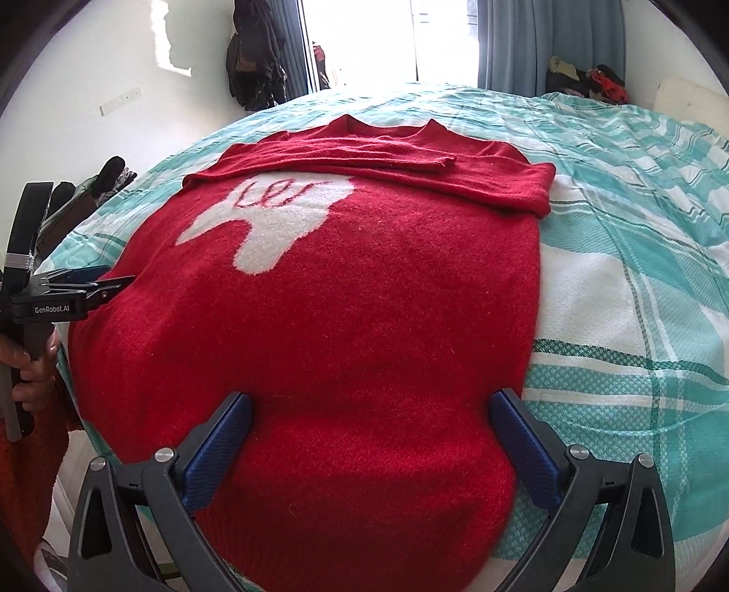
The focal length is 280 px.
What depth does the camera see the spot at [381, 537] at in centimetres? Reply in plain English.
Answer:
I'd say 6.3 cm.
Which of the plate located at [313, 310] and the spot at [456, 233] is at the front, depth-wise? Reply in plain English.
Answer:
I'd need a view that shows the plate, and this one doesn't.
camera to the red sweater located at [346, 318] distance pls
Give it in centimetres. Reply in plain English.
Answer:
The camera is 10.5 cm from the red sweater located at [346, 318].
